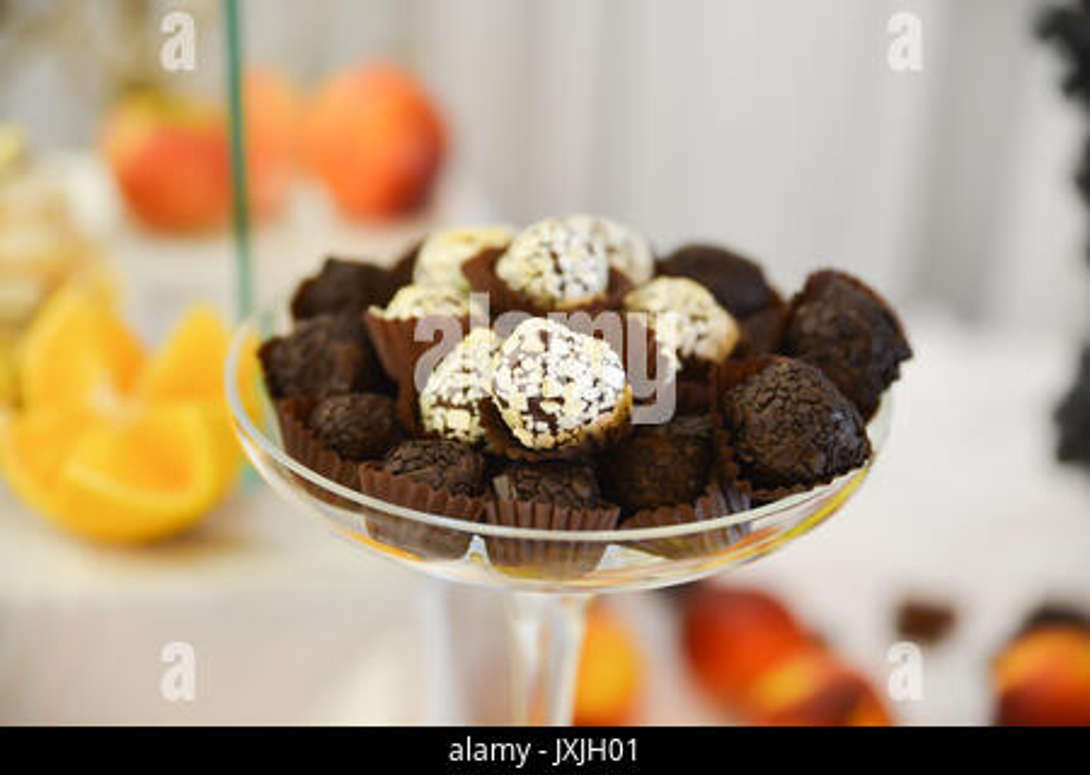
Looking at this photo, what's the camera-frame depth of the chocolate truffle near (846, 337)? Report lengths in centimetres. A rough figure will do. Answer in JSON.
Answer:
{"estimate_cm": 48}
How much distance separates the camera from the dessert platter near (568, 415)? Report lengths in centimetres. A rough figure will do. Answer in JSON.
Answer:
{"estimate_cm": 44}
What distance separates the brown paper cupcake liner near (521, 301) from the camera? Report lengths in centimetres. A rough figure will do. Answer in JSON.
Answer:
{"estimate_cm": 48}
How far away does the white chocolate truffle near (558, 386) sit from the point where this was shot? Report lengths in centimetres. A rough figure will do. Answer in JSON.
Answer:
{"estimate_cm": 44}
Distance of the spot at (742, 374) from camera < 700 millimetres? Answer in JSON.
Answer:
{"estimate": true}
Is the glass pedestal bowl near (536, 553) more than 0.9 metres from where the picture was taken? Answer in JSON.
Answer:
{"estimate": false}
